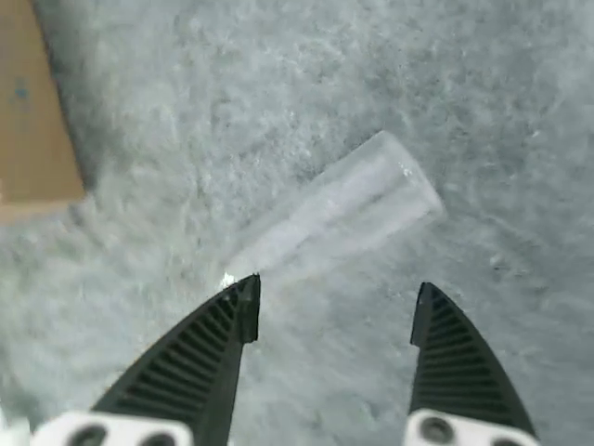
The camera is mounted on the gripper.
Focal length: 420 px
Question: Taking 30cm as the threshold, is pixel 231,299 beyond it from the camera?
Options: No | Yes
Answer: No

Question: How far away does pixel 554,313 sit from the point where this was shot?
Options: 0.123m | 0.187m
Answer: 0.187m

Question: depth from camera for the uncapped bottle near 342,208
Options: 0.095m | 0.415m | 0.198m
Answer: 0.198m

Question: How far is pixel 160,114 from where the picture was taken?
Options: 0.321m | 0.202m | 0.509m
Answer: 0.202m

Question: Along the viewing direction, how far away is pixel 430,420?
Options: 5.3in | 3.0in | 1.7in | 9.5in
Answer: 3.0in

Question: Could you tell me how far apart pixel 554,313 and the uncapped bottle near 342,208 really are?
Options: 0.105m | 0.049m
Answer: 0.105m

